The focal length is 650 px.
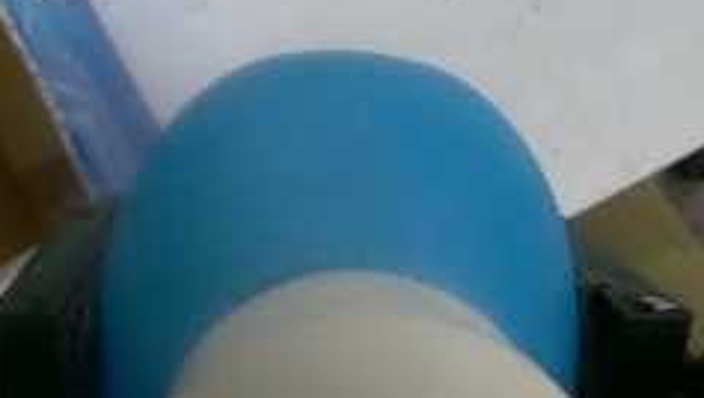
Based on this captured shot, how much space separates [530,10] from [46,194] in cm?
30.9

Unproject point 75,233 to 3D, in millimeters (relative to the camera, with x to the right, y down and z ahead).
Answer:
(-40, 5, 89)

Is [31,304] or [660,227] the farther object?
[660,227]

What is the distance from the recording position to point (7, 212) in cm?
33.1

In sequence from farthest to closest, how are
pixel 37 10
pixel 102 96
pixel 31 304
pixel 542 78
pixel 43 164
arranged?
pixel 542 78 → pixel 43 164 → pixel 102 96 → pixel 37 10 → pixel 31 304

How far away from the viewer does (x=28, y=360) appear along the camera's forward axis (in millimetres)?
68

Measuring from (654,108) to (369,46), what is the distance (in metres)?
0.174

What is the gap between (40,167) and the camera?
1.200ft

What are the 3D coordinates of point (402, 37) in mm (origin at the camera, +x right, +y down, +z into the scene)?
(28, -96, 392)

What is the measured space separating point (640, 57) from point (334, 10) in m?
0.183

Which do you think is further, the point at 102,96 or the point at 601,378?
the point at 102,96

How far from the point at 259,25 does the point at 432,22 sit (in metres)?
0.102

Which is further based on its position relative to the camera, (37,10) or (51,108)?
(37,10)

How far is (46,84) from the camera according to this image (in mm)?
210

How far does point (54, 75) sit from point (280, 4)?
7.19 inches

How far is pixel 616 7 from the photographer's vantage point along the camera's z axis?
407 millimetres

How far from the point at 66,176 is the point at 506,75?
0.271 metres

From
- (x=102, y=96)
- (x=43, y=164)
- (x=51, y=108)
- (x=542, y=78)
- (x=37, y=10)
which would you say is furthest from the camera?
(x=542, y=78)

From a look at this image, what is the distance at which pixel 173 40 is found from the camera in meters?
0.374

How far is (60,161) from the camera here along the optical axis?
0.368m

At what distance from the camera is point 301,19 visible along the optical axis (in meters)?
0.383

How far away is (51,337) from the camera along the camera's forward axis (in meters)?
0.068

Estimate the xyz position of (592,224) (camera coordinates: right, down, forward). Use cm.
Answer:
(19.4, 2.1, 56.8)
